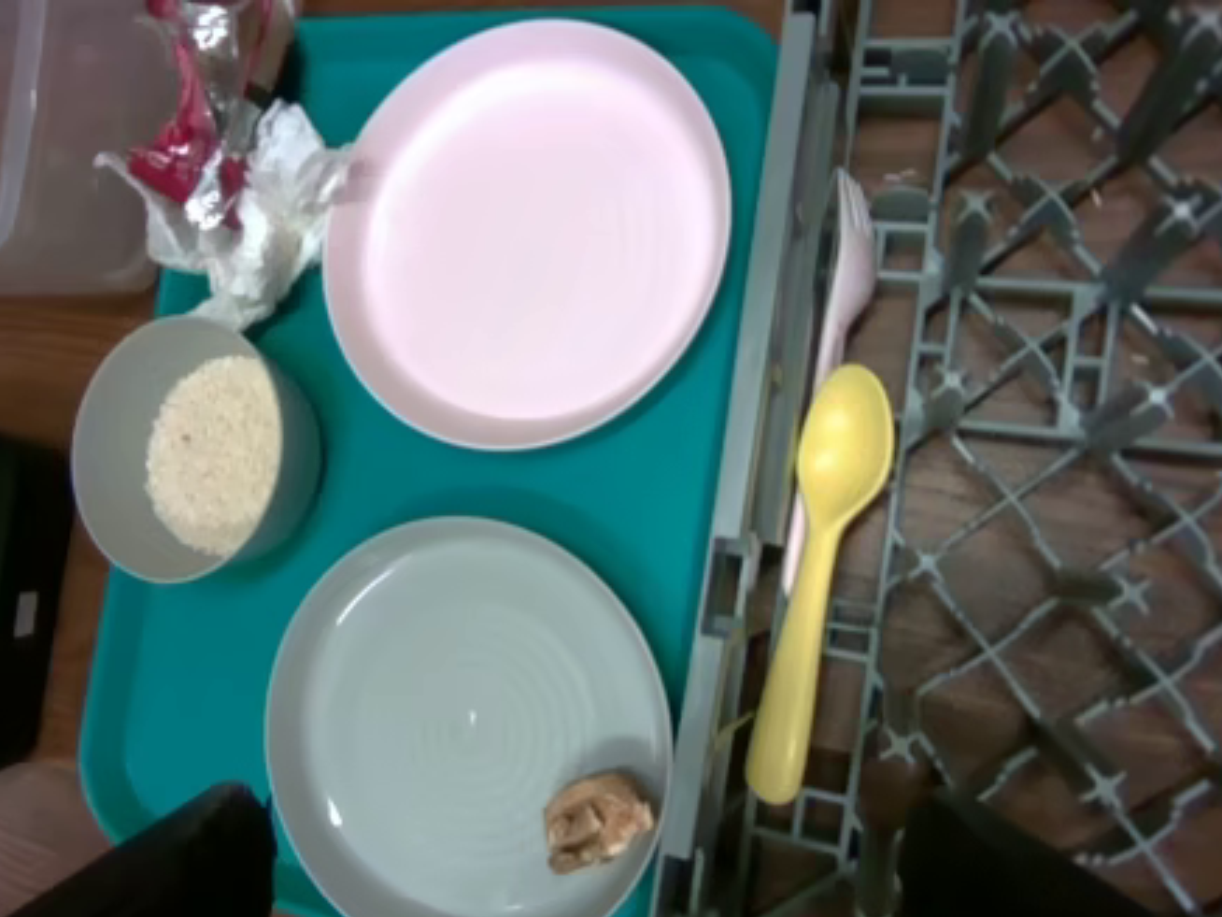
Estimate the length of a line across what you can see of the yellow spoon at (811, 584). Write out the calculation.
True span ≈ 15.3 cm
Edges: (759, 794), (866, 370)
Apparent span = √((866 − 759)² + (794 − 370)²) = 437 px
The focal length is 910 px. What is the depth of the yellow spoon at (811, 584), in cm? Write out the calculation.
Depth = focal length × true span / apparent span = 910 × 15.3 / 437 = 31.9 cm
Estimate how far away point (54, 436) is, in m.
0.492
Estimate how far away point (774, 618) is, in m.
0.325
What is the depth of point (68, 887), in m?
0.069
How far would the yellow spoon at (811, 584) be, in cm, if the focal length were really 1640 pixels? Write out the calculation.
Depth = focal length × true span / apparent span = 1640 × 15.3 / 437 = 57.4 cm
